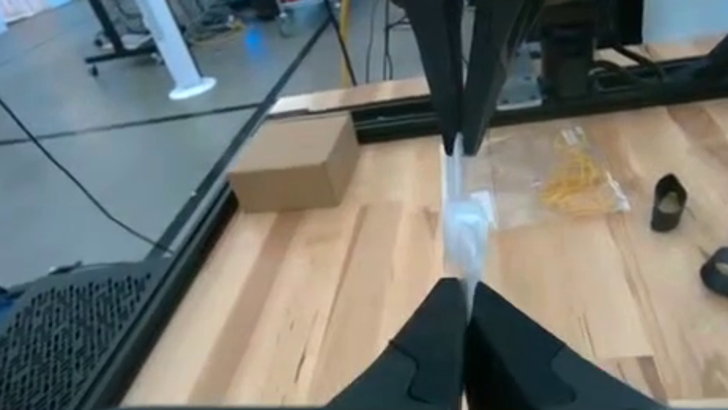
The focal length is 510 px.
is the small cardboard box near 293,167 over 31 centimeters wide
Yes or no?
no
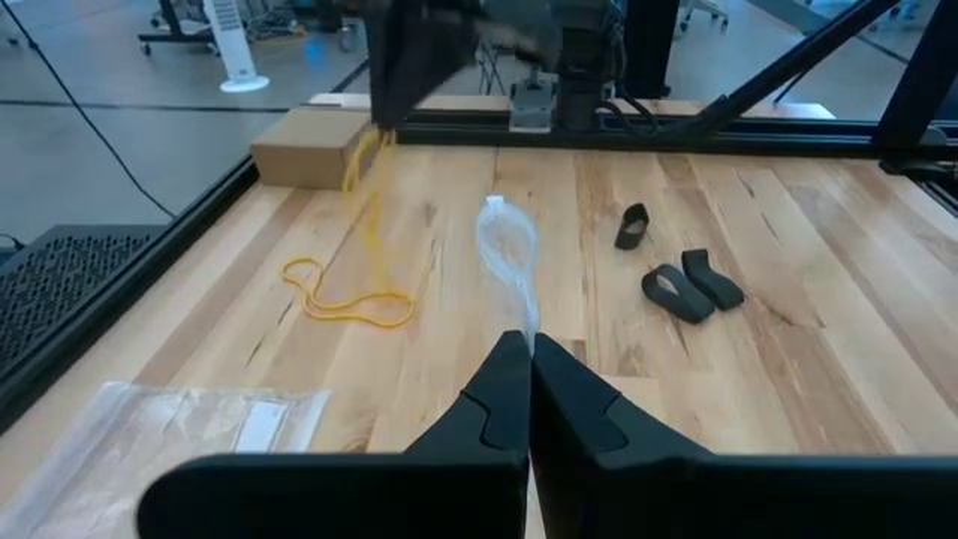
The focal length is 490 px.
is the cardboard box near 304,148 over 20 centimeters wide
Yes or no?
no
